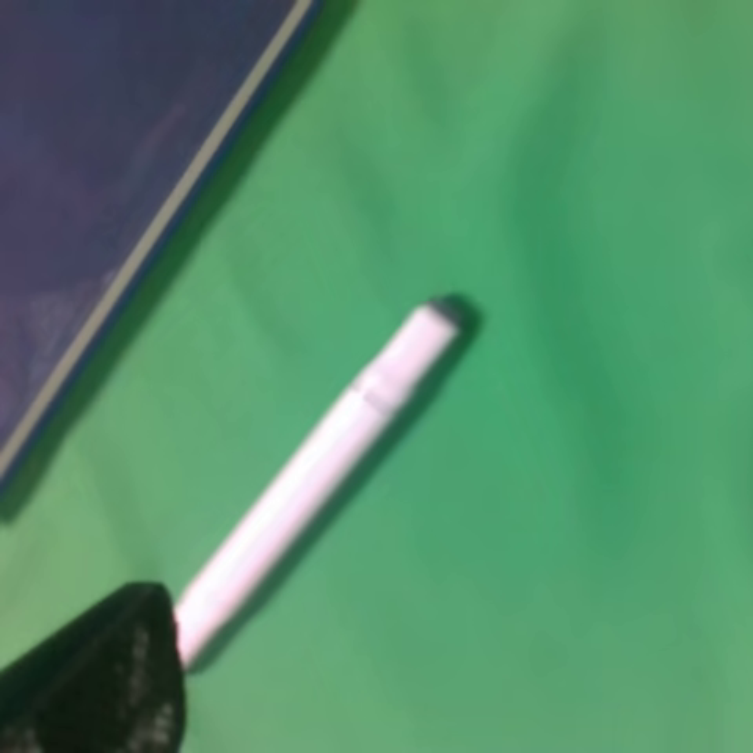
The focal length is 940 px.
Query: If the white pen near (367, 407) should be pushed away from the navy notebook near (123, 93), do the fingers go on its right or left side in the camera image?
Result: left
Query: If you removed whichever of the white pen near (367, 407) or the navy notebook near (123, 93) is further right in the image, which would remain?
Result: the navy notebook
